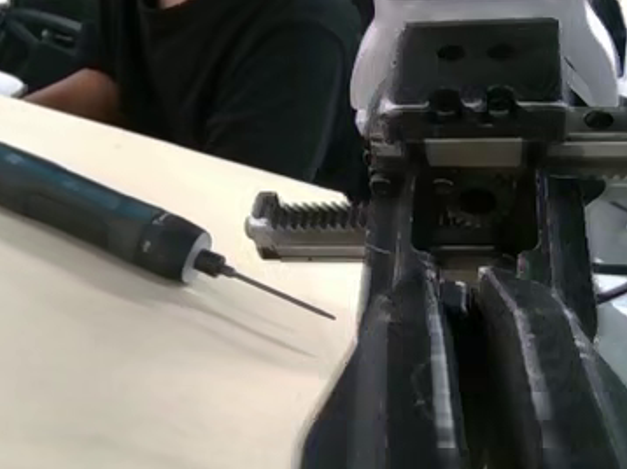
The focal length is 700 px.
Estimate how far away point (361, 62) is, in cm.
16.6
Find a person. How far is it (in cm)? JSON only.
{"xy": [221, 14], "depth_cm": 85.3}
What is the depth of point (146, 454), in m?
0.310
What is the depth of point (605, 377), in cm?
6.9
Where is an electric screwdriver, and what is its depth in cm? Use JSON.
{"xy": [72, 207], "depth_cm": 43.7}
